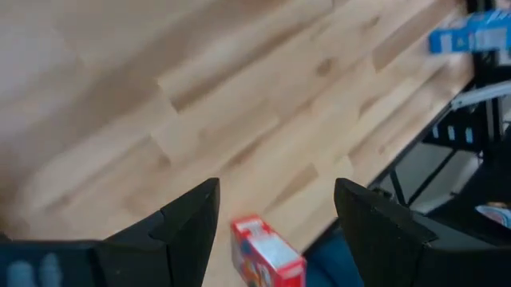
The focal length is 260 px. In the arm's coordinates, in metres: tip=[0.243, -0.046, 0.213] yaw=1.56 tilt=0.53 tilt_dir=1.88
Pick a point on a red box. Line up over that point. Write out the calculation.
Red box: at (270, 264)
Spot straight below the gripper: (171, 130)
Error right in the image ≈ 0.075 m
Error up in the image ≈ -0.140 m
Image right, in the arm's axes = (cos(yaw), sin(yaw)) = (cos(1.56), sin(1.56)) = (0.011, 1.000)
Image up, in the arm's axes = (-sin(yaw), cos(yaw)) = (-1.000, 0.011)
Move = error right × image right + error up × image up = 0.075 × (0.011, 1.000) + (-0.140) × (-1.000, 0.011) = (0.141, 0.073) m
Goal = tip + move = (0.243, -0.046) + (0.141, 0.073) = (0.384, 0.027) m
Distance to move = √(0.141² + 0.073²) = 0.159 m
Lined up to begin with (within 0.02 m)? 0.159 ≥ 0.02, so no
